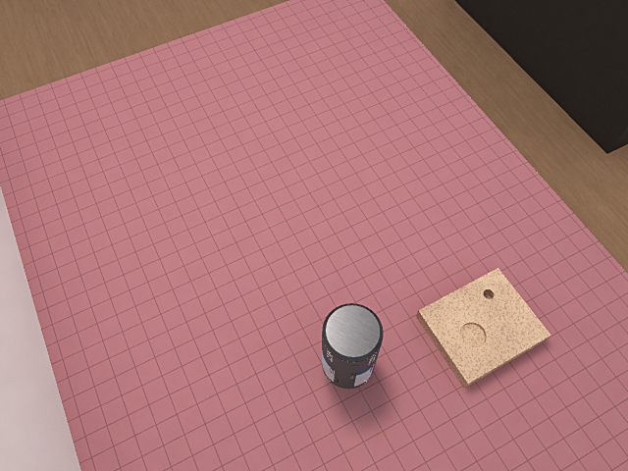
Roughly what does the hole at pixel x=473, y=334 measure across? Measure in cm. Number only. 3.3
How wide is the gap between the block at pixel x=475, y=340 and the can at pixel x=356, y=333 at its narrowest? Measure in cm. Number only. 7.7
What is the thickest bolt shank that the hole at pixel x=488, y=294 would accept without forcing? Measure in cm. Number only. 1.4
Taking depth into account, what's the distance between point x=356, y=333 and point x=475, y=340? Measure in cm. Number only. 19.1
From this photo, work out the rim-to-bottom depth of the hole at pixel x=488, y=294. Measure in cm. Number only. 1.5
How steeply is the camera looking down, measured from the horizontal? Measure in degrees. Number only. 61
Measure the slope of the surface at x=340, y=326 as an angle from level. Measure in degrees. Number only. 0
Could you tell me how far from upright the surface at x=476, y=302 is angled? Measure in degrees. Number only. 90
